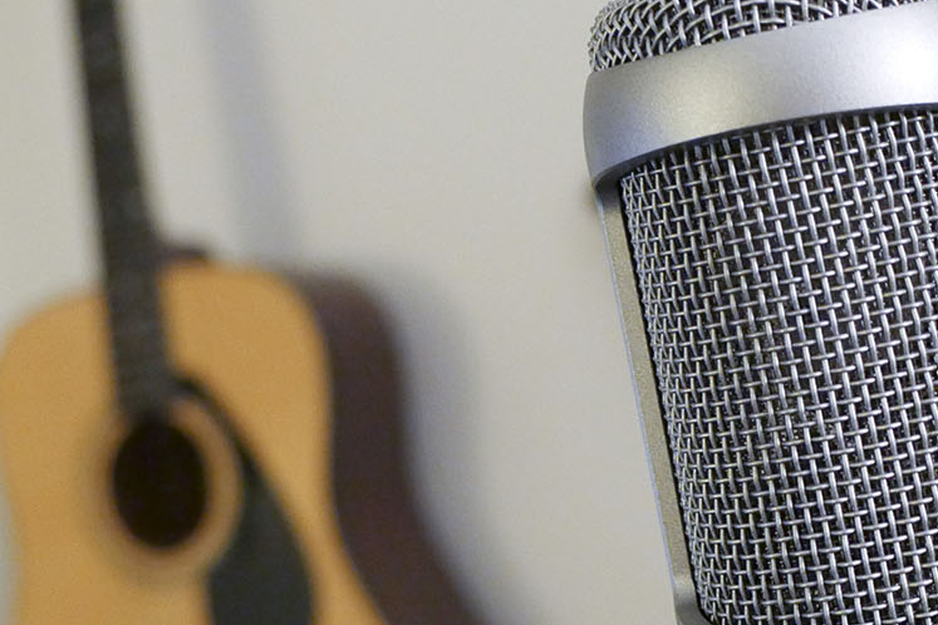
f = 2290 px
How distant is pixel column 843, row 344 from the guitar sound hole located at column 160, row 485, in feet? Digits only.
3.1

More than 4ft between the camera and the guitar sound hole? Answer yes or no.
yes

What's the range from the camera to pixel column 109, row 92, in feet? Digits only.
6.0

Next, the distance between pixel column 152, row 305 and pixel column 814, row 298. Give it in feet. Digits only.
2.9

Depth reading at pixel column 152, row 305, in feet? Digits only.
6.0

How far away from the viewer does pixel column 843, row 344 sit, in feet? Digits only.
3.4

